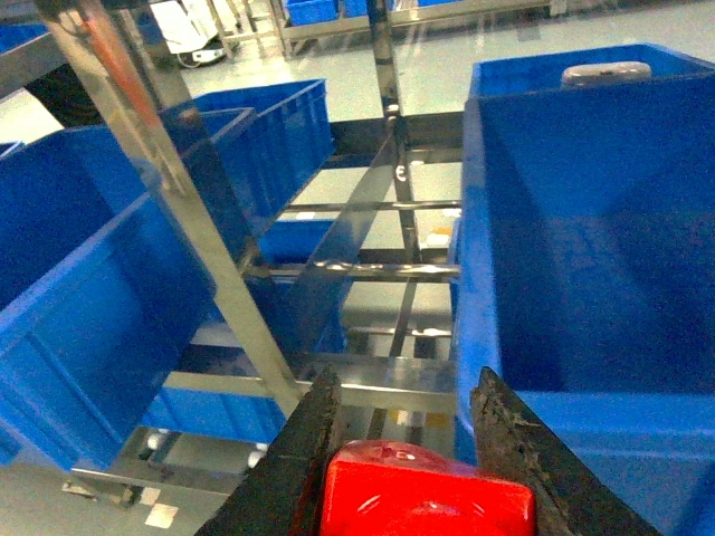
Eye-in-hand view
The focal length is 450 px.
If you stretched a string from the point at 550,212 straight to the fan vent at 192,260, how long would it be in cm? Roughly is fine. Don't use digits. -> not in this picture
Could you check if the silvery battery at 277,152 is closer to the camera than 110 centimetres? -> silvery battery not found
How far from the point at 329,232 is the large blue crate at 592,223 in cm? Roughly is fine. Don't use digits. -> thirty-four centimetres
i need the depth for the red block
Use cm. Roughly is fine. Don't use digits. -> seven centimetres
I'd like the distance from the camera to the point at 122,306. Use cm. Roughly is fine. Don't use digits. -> forty centimetres
